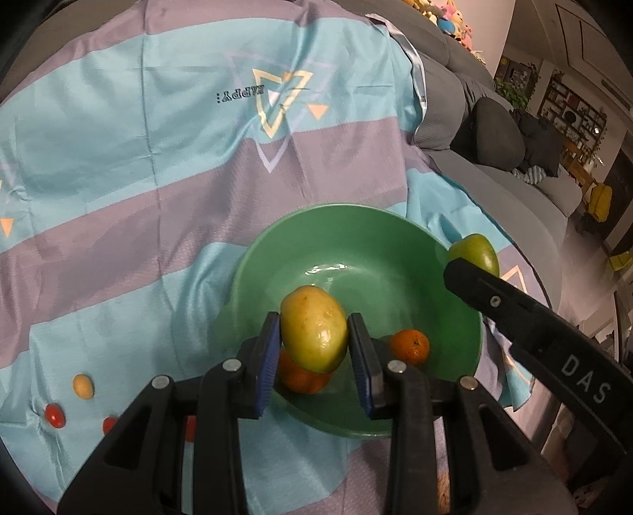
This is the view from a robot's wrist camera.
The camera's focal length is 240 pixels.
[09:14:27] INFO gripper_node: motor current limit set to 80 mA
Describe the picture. A black gripper holds a yellowish fruit over a green bowl with orange fruit in it, on a blue and mauve striped cloth, with a grey sofa behind.
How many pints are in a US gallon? There are 8 US pints in a US gallon.
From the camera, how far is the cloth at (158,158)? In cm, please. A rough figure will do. approx. 28 cm
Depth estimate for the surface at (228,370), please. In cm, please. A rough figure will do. approx. 7 cm
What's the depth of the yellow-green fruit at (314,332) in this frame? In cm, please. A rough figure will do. approx. 10 cm
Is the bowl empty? No, there is orange fruit in it.
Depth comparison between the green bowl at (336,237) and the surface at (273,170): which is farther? the surface at (273,170)
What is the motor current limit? The motor current limit is 80 mA.
